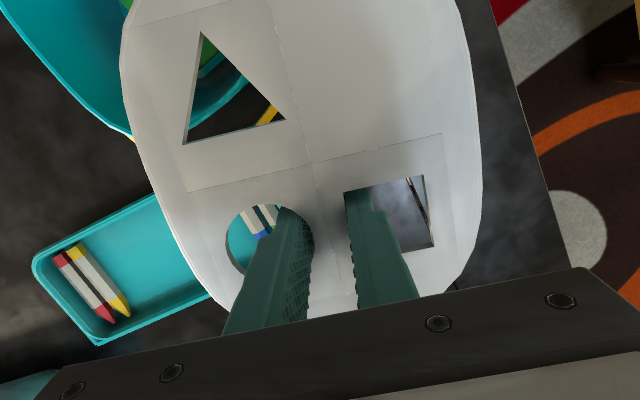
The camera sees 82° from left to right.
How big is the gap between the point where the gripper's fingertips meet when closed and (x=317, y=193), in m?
0.029

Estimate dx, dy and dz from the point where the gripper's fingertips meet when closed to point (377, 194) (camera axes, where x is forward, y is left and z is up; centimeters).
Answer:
(16.8, -5.1, 1.3)

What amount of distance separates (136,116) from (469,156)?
137mm

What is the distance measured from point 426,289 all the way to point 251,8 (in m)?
0.141

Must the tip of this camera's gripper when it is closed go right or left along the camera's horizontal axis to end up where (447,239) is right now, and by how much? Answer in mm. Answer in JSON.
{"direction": "right", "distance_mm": 53}

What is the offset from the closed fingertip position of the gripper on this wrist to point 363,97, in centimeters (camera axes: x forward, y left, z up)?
(-4.0, -1.3, 4.8)

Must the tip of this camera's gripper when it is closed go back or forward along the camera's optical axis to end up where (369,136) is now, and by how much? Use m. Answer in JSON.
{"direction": "back", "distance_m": 0.035}

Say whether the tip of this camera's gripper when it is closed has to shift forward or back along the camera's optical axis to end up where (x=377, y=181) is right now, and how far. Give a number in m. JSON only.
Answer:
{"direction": "back", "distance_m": 0.028}

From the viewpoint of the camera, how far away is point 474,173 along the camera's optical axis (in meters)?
0.155

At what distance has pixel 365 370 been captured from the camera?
0.059 m

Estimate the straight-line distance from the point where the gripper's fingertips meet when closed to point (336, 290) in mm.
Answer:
37

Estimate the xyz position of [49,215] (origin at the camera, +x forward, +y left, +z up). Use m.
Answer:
(0.367, 0.268, -0.015)

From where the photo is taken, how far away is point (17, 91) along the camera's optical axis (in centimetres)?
32.6

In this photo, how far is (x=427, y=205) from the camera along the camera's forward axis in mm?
162

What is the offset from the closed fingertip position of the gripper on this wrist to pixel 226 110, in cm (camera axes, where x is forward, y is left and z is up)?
(14.3, 8.7, 8.7)

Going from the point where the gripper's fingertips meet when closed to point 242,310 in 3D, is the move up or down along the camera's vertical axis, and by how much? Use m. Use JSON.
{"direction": "down", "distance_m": 0.023}

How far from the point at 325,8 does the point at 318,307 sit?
130 mm

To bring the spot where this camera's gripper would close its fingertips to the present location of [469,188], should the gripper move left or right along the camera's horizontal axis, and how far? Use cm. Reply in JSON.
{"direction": "right", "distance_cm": 6.0}

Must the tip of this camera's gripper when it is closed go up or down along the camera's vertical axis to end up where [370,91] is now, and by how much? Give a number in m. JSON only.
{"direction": "up", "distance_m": 0.050}

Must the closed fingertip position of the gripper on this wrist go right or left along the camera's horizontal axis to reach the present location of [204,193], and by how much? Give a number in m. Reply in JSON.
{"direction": "left", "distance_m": 0.054}
